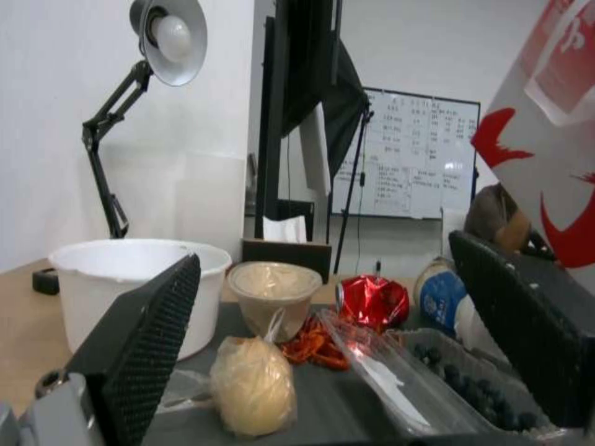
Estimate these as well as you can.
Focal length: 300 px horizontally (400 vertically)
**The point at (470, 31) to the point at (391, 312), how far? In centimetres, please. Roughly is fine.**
Around 307 centimetres.

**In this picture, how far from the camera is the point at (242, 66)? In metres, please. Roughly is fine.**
Around 0.77 metres.

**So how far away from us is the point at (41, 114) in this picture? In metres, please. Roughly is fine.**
Around 0.69 metres.

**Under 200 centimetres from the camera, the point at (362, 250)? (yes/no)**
No.

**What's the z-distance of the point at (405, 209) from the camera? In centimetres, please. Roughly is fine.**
Around 284 centimetres.

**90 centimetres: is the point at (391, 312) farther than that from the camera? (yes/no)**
No.

